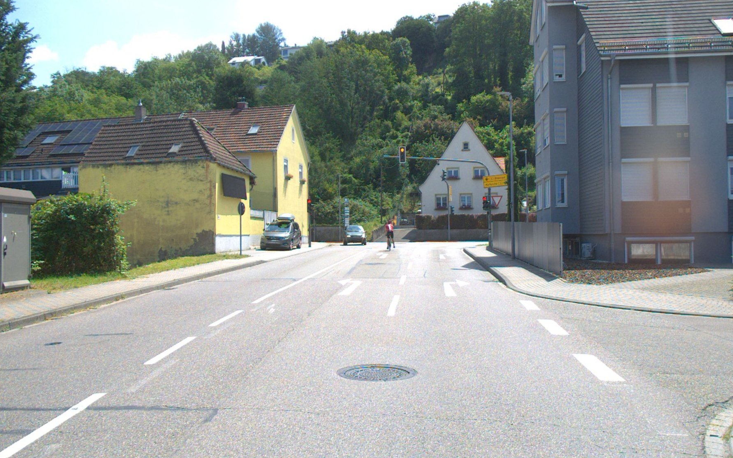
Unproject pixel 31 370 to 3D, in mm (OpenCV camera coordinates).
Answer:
(-3762, 1509, 7527)

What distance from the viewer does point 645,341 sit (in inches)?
345

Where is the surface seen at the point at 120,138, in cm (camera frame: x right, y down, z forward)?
(-1397, -491, 3786)

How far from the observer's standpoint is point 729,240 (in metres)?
23.9

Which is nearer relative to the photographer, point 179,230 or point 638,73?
point 638,73

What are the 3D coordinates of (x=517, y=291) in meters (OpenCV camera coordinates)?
(3.61, 1.44, 15.78)

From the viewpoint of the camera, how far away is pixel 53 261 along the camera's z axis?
62.0 ft

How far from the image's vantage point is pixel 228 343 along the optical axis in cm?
885

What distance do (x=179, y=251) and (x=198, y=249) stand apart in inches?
46.7

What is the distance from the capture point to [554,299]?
46.3 feet

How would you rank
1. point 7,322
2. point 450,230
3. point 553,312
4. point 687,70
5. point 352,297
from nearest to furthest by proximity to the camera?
1. point 7,322
2. point 553,312
3. point 352,297
4. point 687,70
5. point 450,230

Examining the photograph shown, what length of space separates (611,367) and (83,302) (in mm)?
10415

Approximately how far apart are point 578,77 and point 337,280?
15.9m

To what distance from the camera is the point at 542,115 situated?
29.9 metres

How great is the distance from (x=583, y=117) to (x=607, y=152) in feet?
12.1

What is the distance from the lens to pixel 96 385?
6.66m

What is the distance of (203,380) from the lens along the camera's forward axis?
671 cm

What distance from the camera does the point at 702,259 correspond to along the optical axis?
2396 cm

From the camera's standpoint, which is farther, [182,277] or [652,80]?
[652,80]

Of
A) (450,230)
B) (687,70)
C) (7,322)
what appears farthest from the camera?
(450,230)

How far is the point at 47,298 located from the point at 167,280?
14.3ft

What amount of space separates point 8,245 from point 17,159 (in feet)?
7.19

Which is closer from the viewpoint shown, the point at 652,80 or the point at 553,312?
the point at 553,312
